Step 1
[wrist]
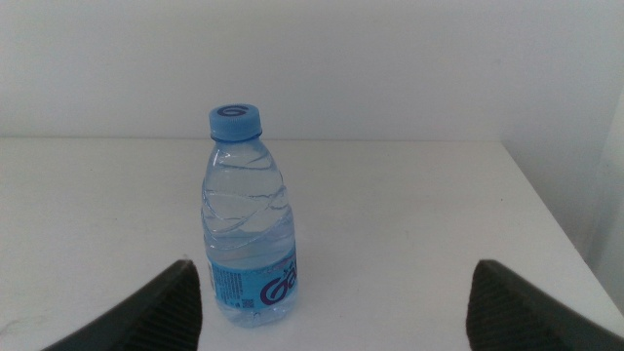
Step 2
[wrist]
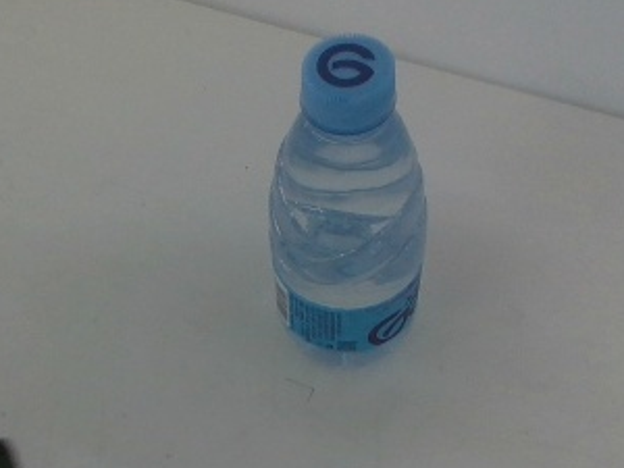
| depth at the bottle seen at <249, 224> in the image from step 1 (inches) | 11.3 |
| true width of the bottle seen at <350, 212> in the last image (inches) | 2.4 |
